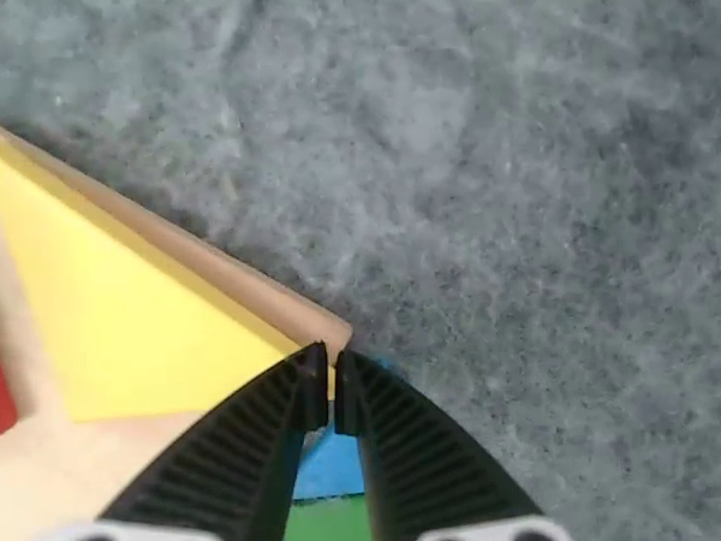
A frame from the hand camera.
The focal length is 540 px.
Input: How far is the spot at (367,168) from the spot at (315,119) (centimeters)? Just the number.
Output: 1.8
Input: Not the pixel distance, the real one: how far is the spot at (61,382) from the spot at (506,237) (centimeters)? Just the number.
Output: 12.2
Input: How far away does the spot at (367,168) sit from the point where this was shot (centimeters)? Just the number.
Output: 13.8
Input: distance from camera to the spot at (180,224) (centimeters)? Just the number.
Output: 13.7
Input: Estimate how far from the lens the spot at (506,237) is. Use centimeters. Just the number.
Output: 14.4
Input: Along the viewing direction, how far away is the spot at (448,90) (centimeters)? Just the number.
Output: 13.6
